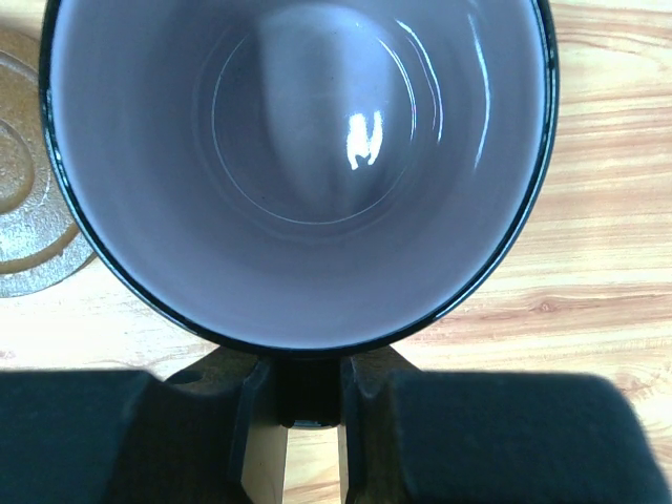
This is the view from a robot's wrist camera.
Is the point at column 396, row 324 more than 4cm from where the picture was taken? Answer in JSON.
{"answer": true}
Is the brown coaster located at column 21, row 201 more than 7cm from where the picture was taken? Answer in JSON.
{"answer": true}
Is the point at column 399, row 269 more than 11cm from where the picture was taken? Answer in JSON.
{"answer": false}
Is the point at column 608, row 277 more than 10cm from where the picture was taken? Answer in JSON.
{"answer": true}
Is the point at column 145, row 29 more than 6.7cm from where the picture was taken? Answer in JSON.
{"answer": true}
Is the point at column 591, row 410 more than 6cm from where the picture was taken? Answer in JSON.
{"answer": false}
